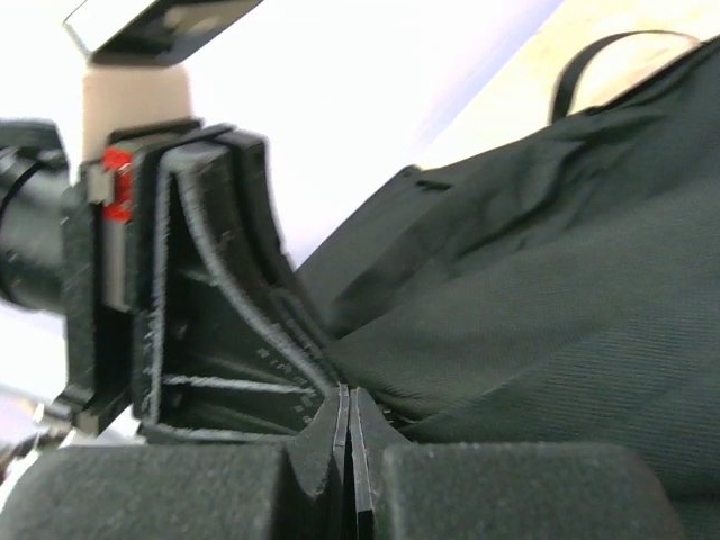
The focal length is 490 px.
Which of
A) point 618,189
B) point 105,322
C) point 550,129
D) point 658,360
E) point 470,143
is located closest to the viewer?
point 658,360

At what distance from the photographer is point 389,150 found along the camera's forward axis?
2.137ft

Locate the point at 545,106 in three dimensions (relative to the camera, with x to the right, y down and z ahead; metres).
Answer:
(0.196, -0.173, 0.517)

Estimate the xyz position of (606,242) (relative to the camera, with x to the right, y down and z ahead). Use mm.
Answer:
(81, -9, 161)

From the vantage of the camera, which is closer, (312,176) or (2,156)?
(2,156)

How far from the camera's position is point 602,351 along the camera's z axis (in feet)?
0.409

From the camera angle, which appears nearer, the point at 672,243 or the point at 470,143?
the point at 672,243

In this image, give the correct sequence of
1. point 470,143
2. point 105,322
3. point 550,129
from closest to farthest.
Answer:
point 105,322 → point 550,129 → point 470,143

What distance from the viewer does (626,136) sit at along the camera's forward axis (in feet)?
0.944

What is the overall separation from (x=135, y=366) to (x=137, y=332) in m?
0.015

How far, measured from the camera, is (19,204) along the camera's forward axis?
154 mm

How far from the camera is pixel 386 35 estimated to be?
23.12 inches

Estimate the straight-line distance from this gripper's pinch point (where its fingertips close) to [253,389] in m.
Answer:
0.043

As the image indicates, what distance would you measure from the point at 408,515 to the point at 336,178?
631 mm

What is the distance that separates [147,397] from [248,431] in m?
0.037

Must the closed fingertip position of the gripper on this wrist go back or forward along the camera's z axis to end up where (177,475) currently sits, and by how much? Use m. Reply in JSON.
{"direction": "back", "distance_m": 0.113}

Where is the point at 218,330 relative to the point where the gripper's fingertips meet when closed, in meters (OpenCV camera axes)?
(-0.045, -0.018, 0.018)

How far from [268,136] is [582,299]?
1.713 ft

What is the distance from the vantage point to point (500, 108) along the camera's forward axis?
0.579 metres

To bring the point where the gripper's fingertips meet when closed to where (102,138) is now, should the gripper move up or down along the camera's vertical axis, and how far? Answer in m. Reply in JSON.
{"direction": "up", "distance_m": 0.073}

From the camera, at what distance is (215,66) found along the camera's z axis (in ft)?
1.834

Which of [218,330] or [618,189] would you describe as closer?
[218,330]

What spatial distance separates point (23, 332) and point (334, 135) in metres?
0.404

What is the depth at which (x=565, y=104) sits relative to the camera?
453mm

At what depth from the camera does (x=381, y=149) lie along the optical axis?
0.648 m

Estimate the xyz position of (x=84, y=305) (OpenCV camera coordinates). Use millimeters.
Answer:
(-81, 10, 143)

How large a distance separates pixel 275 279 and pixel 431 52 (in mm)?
524
